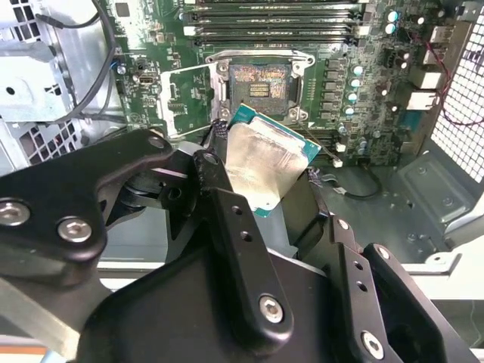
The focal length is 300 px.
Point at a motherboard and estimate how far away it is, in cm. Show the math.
Position in the image: (340, 71)
Edges: (116, 82), (440, 82)
Span in pixels = 440 − 116 = 324 px
True span ≈ 30.2 cm
Distance from the camera = focal length × true span / span in pixels = 300 × 30.2 / 324 = 28.0 cm
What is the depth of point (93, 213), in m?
0.066
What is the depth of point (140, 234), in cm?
26.1
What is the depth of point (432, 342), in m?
0.081
